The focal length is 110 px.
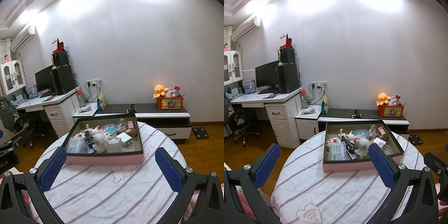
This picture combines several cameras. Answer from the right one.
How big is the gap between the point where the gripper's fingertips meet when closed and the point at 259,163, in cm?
8.1

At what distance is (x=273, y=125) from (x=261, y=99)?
37.8 centimetres

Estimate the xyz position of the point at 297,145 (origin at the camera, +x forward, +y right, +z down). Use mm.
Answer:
(1348, -528, 474)

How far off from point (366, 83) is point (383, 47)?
1.866ft

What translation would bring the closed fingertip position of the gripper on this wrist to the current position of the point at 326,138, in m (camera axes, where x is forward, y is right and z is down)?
(0.274, -0.020, 0.067)

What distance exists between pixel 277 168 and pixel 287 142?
1.290 feet

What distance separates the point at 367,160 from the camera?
0.953ft

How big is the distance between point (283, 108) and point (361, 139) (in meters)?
0.967

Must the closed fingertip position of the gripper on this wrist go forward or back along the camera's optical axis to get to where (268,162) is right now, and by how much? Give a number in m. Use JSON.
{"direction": "back", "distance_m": 0.056}

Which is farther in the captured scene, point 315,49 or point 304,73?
point 304,73

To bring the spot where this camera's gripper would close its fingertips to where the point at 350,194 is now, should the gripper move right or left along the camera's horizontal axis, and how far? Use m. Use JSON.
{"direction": "right", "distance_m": 0.063}

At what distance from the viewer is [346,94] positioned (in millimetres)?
1463

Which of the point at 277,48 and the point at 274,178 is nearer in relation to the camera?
the point at 274,178

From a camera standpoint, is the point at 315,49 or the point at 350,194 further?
the point at 315,49

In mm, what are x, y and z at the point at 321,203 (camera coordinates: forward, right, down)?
(200, -31, 242)

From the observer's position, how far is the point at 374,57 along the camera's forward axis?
1.206 metres

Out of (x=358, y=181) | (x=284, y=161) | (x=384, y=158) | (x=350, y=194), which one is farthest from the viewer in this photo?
(x=284, y=161)

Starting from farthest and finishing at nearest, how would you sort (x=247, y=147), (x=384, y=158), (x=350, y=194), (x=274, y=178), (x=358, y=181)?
(x=247, y=147), (x=274, y=178), (x=358, y=181), (x=350, y=194), (x=384, y=158)

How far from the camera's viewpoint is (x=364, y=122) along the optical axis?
0.503 meters

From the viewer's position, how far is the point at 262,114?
1818mm

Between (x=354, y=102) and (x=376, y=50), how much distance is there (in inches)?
31.78

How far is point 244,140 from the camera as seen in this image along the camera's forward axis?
122.8 centimetres

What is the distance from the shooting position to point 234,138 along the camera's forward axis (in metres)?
1.303

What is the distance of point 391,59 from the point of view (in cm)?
117.7

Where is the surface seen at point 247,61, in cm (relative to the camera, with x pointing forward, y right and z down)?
(138.2, -172.9, -102.7)

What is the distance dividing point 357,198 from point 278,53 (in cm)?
145.2

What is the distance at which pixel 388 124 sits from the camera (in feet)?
3.767
